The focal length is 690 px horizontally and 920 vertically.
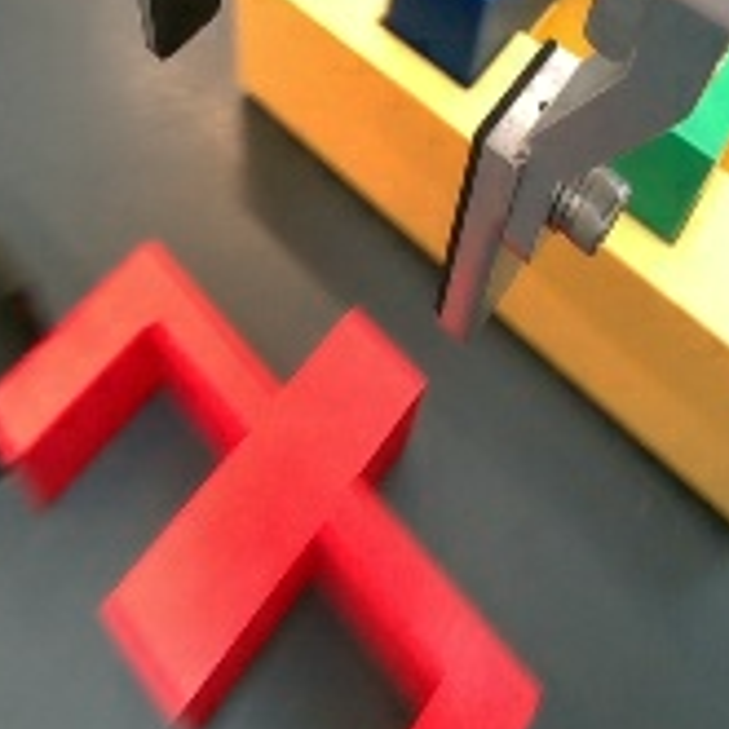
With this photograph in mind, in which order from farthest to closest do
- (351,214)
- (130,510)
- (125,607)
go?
(351,214), (130,510), (125,607)

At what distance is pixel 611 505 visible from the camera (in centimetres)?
24.4

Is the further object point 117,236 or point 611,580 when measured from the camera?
point 117,236

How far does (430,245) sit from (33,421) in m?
0.151

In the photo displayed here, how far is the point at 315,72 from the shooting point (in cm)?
25.9

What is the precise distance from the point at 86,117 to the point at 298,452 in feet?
0.539

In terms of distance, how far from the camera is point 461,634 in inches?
7.50

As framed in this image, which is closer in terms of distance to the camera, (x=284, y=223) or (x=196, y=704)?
(x=196, y=704)

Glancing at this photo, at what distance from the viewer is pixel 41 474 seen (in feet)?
0.677

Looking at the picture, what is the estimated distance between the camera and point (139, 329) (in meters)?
0.213

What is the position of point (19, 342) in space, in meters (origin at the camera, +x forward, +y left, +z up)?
(0.219, 0.115, 0.005)

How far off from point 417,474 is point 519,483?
0.034 meters

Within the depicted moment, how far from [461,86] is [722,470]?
123mm

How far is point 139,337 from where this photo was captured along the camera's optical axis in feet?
0.702

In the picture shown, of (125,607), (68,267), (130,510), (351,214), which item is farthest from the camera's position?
(351,214)

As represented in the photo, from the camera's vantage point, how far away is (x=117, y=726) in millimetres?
197

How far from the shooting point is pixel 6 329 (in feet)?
0.724

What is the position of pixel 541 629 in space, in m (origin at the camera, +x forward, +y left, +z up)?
(0.225, -0.053, -0.060)

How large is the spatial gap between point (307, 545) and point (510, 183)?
0.355 ft

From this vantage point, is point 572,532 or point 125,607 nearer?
point 125,607

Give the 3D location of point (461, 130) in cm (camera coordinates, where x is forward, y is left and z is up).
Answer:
(22.9, -3.2, 5.8)

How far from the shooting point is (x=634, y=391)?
0.239 metres

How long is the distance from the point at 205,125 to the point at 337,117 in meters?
0.064
